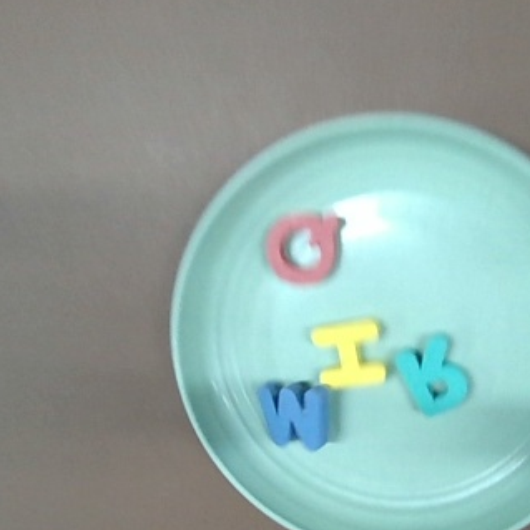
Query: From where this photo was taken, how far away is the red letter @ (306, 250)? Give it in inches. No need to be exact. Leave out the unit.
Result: 12
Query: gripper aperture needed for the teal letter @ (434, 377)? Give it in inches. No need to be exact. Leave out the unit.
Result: 1
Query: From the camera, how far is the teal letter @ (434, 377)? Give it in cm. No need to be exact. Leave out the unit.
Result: 29
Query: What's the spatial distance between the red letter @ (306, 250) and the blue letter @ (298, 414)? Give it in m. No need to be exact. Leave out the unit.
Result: 0.08
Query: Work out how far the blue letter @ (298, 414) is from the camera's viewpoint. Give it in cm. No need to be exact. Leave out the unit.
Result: 31
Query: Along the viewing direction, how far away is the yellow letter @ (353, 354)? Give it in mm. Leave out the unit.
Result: 298
